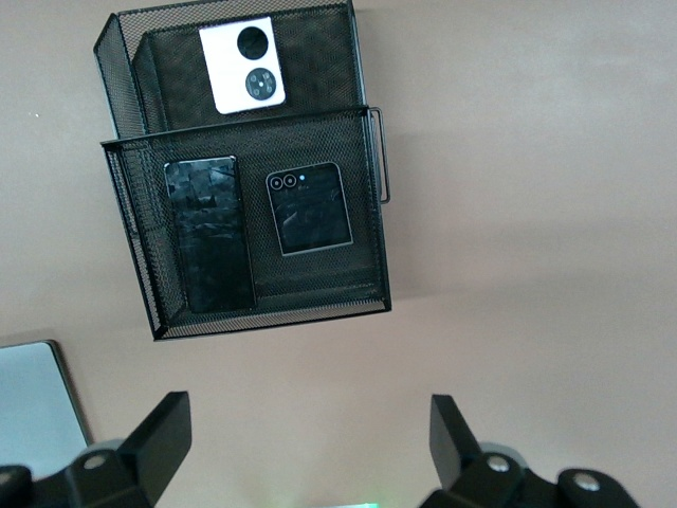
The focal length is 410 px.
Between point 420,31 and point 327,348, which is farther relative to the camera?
point 327,348

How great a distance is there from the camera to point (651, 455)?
637mm

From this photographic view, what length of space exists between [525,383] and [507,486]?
1.884 ft

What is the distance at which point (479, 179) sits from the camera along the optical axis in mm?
532

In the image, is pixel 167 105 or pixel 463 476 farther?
pixel 167 105

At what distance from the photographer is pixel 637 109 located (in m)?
0.51

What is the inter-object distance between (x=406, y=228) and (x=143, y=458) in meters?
0.46

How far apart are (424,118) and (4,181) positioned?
0.55 m

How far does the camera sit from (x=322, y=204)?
0.40 meters

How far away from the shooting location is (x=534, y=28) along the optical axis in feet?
1.61

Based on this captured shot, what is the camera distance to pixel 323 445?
625 millimetres

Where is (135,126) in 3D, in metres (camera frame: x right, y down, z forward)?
(-0.215, -0.136, 0.426)

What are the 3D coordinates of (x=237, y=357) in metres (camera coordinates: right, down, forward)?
(-0.149, 0.146, 0.588)

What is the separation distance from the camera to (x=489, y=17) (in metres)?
0.49

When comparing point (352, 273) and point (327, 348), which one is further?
point (327, 348)

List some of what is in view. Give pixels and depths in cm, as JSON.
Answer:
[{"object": "small square folded phone", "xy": [308, 209], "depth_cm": 39.7}, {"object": "long black phone", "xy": [208, 233], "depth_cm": 40.4}]

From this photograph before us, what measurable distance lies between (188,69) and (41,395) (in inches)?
20.05

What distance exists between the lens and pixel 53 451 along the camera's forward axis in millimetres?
616
